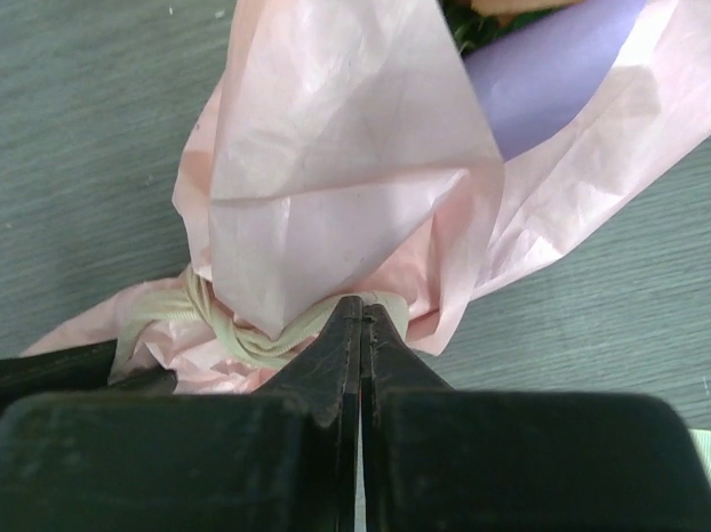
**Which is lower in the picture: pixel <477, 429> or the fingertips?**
pixel <477, 429>

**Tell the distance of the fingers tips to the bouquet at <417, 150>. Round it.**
2 in

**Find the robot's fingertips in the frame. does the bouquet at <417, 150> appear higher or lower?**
higher

